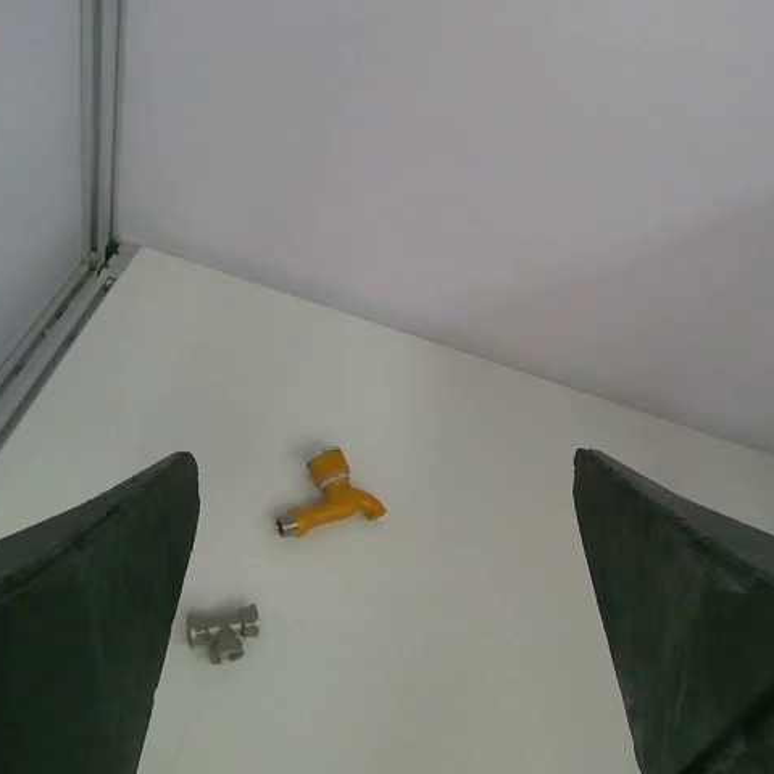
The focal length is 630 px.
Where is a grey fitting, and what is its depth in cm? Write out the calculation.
Pixel: (216, 629)
Edges: (187, 641), (258, 631)
Size in the image = √((258 - 187)² + (641 - 631)²) = 72 px
Physical size ≈ 5.4 cm
Depth = focal length · physical size / size in the image = 630 · 5.4 / 72 = 47.2 cm
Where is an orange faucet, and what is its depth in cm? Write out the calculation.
Pixel: (328, 468)
Edges: (316, 454), (331, 521)
Size in the image = √((331 - 316)² + (521 - 454)²) = 69 px
Physical size ≈ 6.6 cm
Depth = focal length · physical size / size in the image = 630 · 6.6 / 69 = 60.3 cm
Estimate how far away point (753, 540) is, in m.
0.09
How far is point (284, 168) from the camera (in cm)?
68.9
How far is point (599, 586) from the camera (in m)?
0.13
